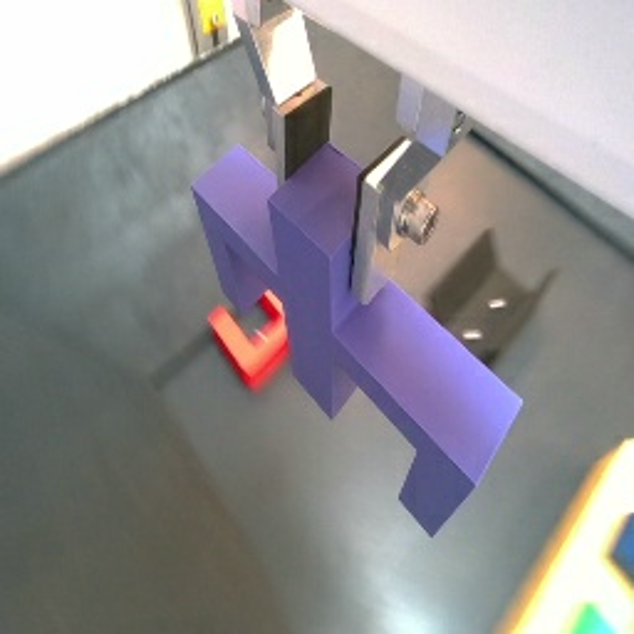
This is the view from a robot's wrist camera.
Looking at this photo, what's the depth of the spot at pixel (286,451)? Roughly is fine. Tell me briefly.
Maybe 399 mm.
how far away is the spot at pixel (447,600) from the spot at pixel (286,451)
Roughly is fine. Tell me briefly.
About 178 mm, straight-line.
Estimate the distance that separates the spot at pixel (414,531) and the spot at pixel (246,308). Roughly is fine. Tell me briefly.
Straight line: 232 mm.
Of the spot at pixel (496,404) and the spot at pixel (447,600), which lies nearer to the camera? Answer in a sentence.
The spot at pixel (496,404) is closer.
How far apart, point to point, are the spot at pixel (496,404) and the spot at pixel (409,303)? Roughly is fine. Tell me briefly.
46 mm
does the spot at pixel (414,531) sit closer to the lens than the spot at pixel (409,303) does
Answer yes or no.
No
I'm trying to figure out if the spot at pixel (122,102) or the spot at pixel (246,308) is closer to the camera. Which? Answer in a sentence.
Pretty sure it's the spot at pixel (246,308).
